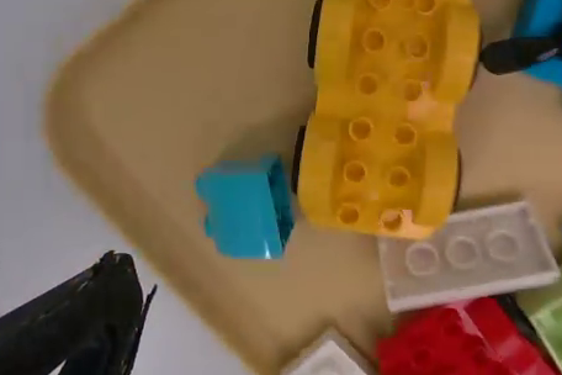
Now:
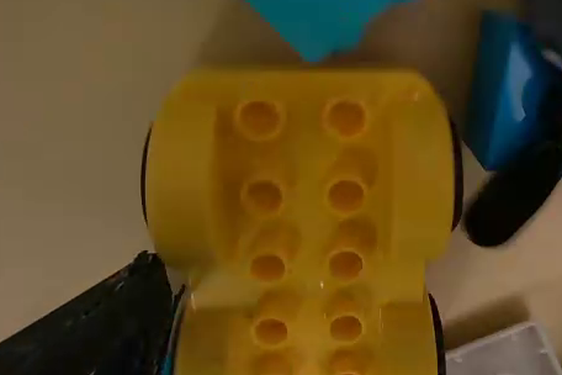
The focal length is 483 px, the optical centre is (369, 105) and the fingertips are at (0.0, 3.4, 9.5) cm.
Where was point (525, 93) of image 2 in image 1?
[544, 28]
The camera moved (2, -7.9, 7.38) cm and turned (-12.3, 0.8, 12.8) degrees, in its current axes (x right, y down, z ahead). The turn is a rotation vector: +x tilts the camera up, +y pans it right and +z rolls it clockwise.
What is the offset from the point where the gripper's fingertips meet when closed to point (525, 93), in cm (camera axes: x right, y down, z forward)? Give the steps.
Match in image 1: (544, 28)
Lens distortion: small
Without the rotation = (544, 28) rotated by (12.3, -0.8, -12.8) degrees = (513, -122)
Shift in y = -122 - 93 = -215 px
Pixels from centre = -122 - 105 = -227 px
Depth = (focal length × move down - pixels from centre × move ahead) / shift = (483 × (-7.9) - (-227) × 7.38) / (-215) = (-3815.7 - (-1675.26)) / (-215) = -2140.44 / (-215) = 10.0 cm
Right of the camera = (x - centre x) × depth / focal length = (525 - 369) × 10.0 / 483 = 3.2 cm
Down from the camera = (y - centre y) × depth / focal length = (93 - 105) × 10.0 / 483 = -0.2 cm
Offset = (right, down, depth) - fingertips = (3.2, -0.2, 10.0) - (0.0, 3.4, 9.5) = (3.2, -3.6, 0.5) cm
Between the fingers? no
